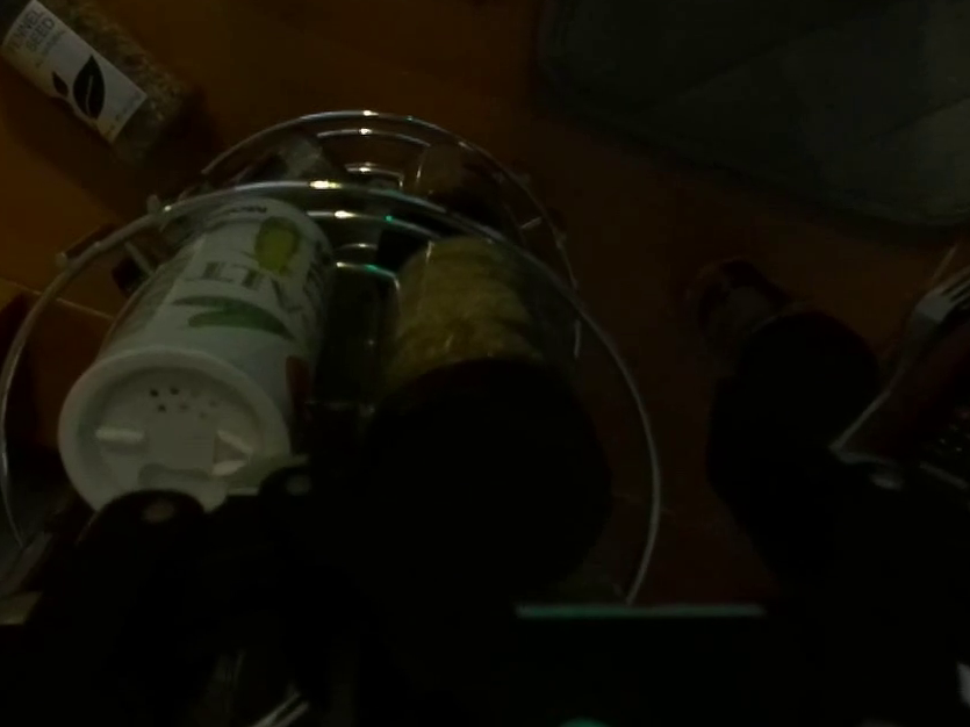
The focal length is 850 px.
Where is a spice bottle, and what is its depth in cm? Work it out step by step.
Position in the image: (20, 11)
Edge pixels: (34, 83), (100, 8)
Size in pixels = sqrt((100 - 34)^2 + (83 - 8)^2) = 100 px
Physical size: about 3.8 cm
Distance = focal length * physical size / size in pixels = 850 * 3.8 / 100 = 32.3 cm
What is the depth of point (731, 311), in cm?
33.1
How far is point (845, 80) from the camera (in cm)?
33.7
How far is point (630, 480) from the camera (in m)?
0.418
